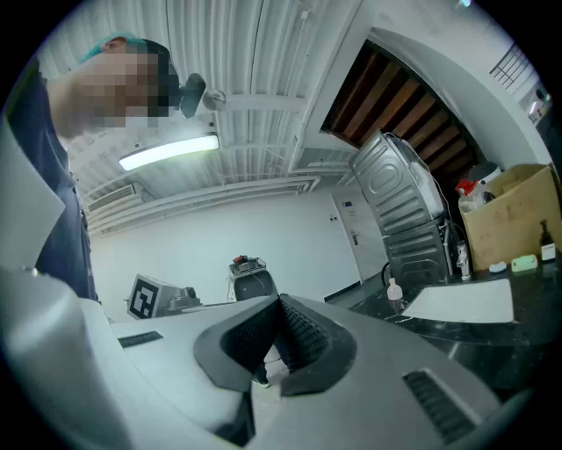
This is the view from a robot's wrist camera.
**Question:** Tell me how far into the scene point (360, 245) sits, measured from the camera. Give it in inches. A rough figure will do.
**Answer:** 103

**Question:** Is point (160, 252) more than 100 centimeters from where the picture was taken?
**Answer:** Yes

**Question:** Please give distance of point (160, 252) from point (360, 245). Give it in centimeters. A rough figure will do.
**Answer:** 395

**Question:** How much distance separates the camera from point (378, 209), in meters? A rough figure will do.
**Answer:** 1.03

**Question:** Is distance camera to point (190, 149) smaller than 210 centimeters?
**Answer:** Yes

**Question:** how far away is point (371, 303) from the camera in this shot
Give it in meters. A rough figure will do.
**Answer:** 0.58

